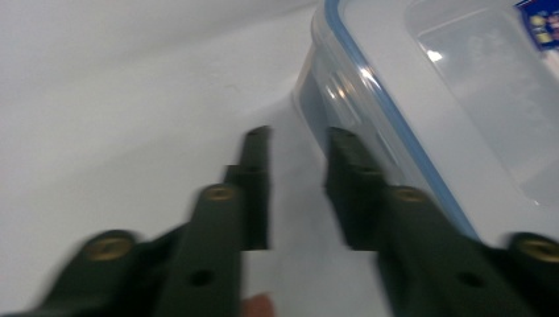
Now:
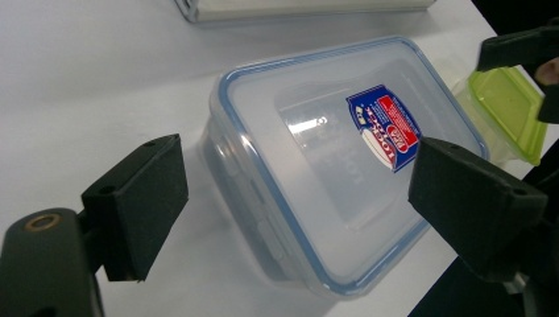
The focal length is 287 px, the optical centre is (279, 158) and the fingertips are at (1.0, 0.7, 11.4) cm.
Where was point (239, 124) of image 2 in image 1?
[357, 54]
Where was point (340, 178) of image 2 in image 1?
[512, 127]
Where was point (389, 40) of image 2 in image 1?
out of view
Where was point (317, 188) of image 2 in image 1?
[473, 140]
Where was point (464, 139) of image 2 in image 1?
out of view
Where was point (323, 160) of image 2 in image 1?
[483, 100]
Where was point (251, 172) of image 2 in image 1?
[375, 119]
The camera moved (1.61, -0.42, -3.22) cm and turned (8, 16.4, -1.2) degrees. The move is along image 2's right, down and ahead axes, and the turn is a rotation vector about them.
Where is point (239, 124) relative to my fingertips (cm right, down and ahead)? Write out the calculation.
In image 1: (357, 54)
Lens distortion: small
Without the rotation = (357, 54) rotated by (-8, -16.4, 1.2) degrees = (273, 101)
Parallax in x = 273 − 239 = 34 px
Pixels from centre = 273 − 279 = -6 px
Depth = (focal length × move right − pixels from centre × move ahead) / parallax = (287 × 1.61 − (-6) × (-3.22)) / 34 = (462.07 − 19.32) / 34 = 442.75 / 34 = 13.0 cm
Right of the camera = (x − centre x) × depth / focal length = (239 − 279) × 13.0 / 287 = -1.8 cm
Down from the camera = (y − centre y) × depth / focal length = (124 − 158) × 13.0 / 287 = -1.5 cm
From the fingertips = (right, down, depth) − fingertips = (-1.8, -1.5, 13.0) − (1.0, 0.7, 11.4) = (-2.8, -2.2, 1.6) cm
Is that point where the fingertips would close? no
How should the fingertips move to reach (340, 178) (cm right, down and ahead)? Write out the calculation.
In image 1: (512, 127)
Lens distortion: small
Without the rotation = (512, 127) rotated by (-8, -16.4, 1.2) degrees = (398, 172)
Parallax in x = 398 − 340 = 58 px
Pixels from centre = 398 − 279 = 119 px
Depth = (focal length × move right − pixels from centre × move ahead) / parallax = (287 × 1.61 − 119 × (-3.22)) / 58 = (462.07 − (-383.18)) / 58 = 845.25 / 58 = 14.6 cm
Right of the camera = (x − centre x) × depth / focal length = (340 − 279) × 14.6 / 287 = 3.1 cm
Down from the camera = (y − centre y) × depth / focal length = (178 − 158) × 14.6 / 287 = 1.0 cm
From the fingertips = (right, down, depth) − fingertips = (3.1, 1.0, 14.6) − (1.0, 0.7, 11.4) = (2.1, 0.3, 3.2) cm
Is that point where the fingertips would close? no
